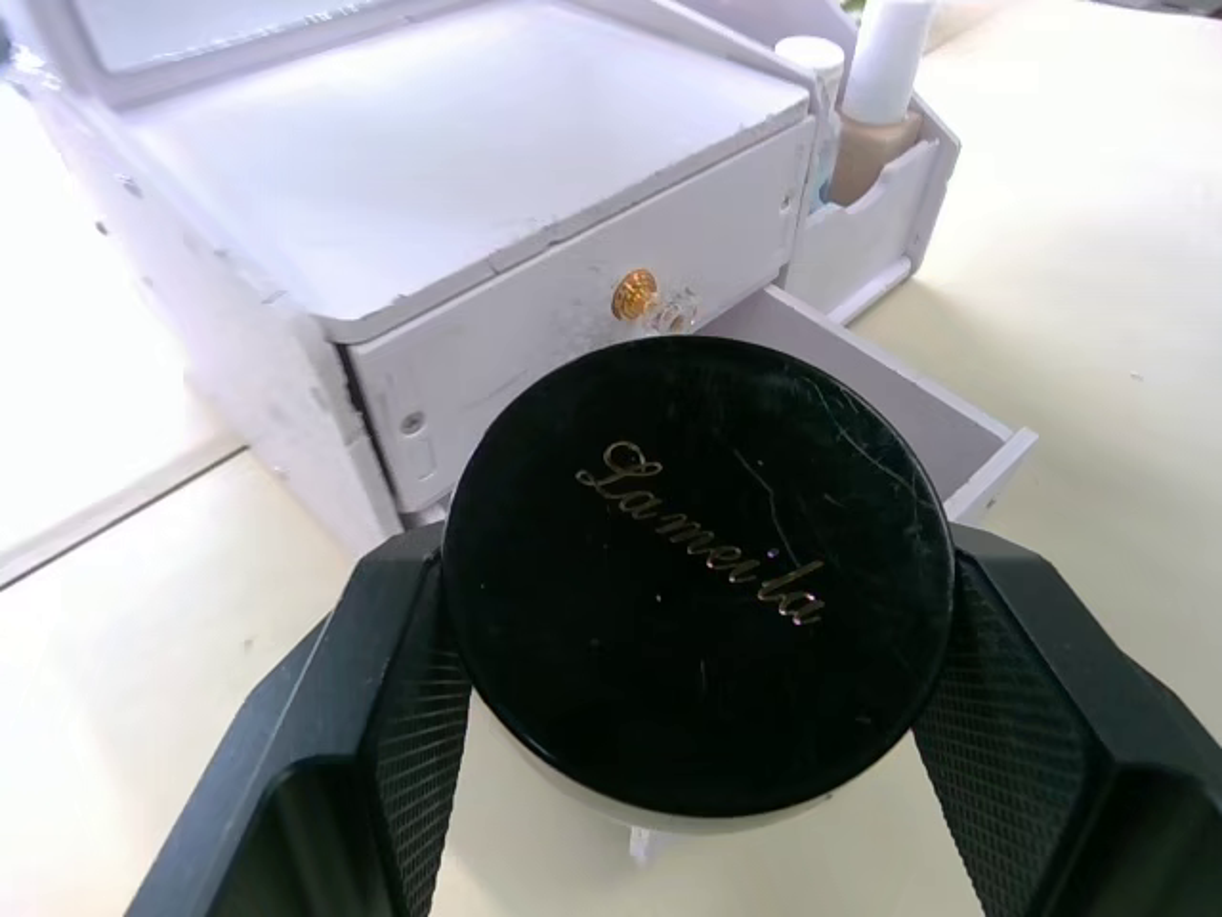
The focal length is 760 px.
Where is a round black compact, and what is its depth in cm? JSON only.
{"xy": [697, 562], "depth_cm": 7.6}
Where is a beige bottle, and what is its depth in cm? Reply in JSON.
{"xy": [881, 128], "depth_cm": 27.8}
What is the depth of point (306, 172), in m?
0.172
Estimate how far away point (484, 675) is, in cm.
7.1
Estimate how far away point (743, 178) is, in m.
0.190
